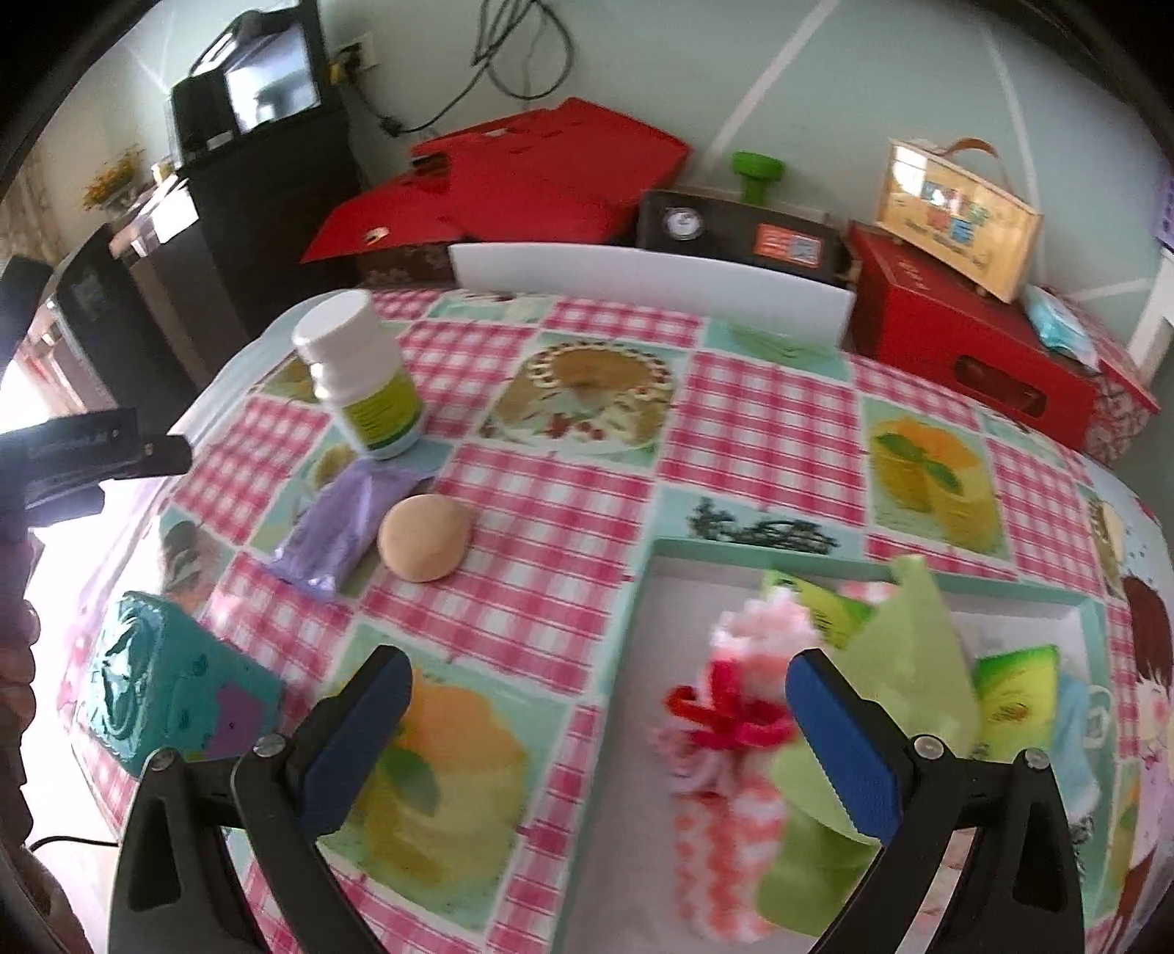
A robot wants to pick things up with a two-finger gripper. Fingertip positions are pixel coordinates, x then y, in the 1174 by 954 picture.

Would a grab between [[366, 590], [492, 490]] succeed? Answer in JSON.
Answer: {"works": true}

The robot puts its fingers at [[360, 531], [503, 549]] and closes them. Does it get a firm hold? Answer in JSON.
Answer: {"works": false, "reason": "blocked"}

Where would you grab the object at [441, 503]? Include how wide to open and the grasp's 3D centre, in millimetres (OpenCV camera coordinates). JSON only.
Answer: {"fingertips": [[373, 578], [484, 499]], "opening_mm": 74, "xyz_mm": [-88, 11, 227]}

